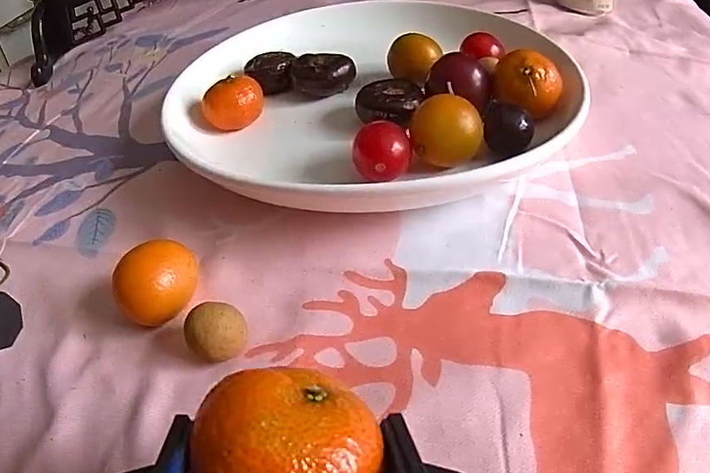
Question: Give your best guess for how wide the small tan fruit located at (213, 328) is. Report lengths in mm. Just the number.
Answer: 24

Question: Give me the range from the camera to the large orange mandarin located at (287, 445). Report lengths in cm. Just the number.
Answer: 9.8

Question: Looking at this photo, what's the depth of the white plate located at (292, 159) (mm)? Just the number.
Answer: 277

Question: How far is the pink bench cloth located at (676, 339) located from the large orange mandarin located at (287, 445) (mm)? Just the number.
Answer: 168

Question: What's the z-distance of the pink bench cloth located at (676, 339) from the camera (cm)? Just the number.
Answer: 16.3

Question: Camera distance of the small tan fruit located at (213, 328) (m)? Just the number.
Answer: 0.195

